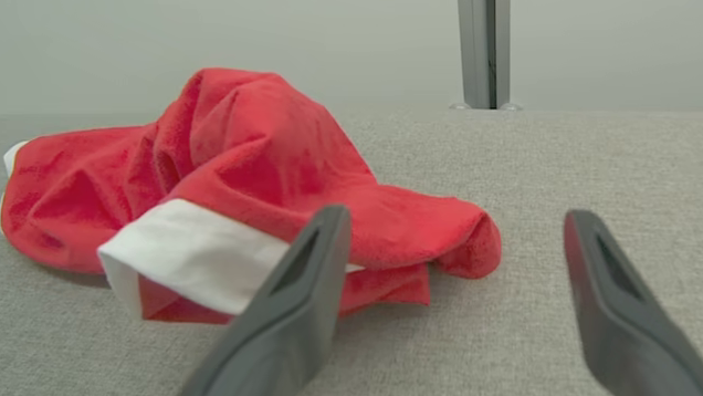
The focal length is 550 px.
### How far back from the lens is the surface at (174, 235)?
Roughly 16.1 centimeters.

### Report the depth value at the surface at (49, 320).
Roughly 27.6 centimeters.

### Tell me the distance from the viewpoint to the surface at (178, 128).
23.9 centimeters.

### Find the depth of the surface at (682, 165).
Close to 30.0 centimeters.

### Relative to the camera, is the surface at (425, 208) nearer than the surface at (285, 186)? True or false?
False

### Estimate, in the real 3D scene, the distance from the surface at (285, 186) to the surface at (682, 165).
The distance is about 24.9 centimeters.

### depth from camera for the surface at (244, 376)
Its depth is about 7.5 centimeters.

